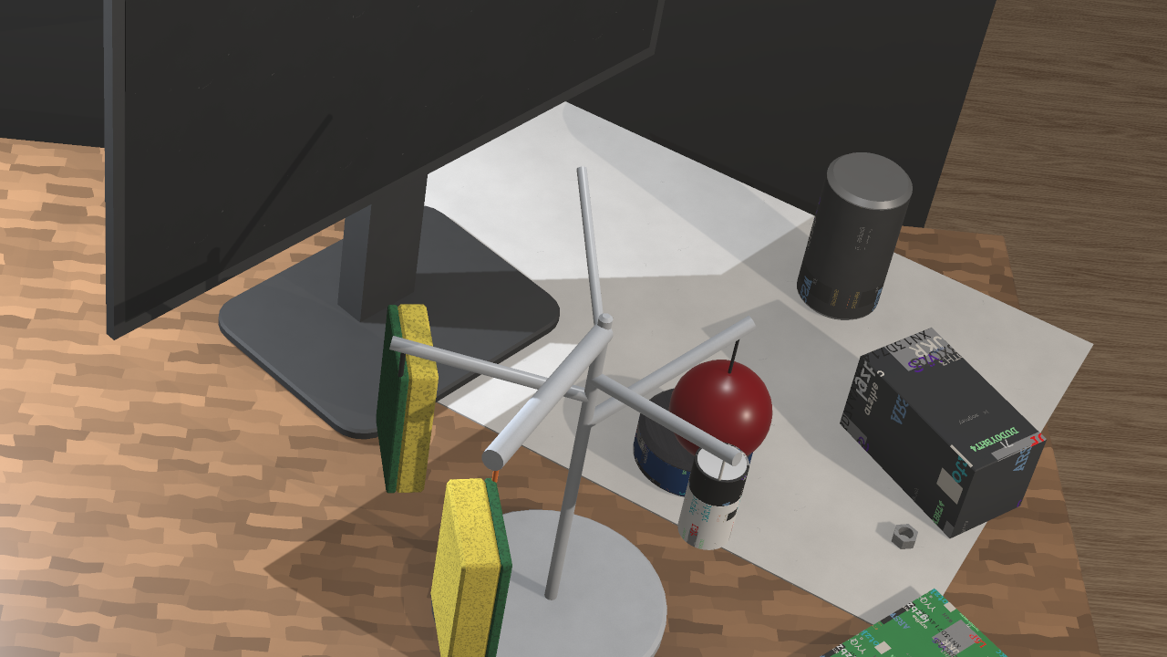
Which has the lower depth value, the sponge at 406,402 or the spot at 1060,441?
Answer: the sponge at 406,402
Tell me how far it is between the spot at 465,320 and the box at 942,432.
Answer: ~0.37 m
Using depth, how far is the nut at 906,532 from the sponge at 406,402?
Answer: ~0.41 m
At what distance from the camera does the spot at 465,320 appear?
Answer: ~1.68 m
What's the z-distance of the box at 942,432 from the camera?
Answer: ~1.57 m
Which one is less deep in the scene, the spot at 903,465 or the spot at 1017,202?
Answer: the spot at 903,465
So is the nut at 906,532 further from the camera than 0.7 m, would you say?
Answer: yes
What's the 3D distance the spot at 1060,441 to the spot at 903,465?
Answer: ~1.14 m
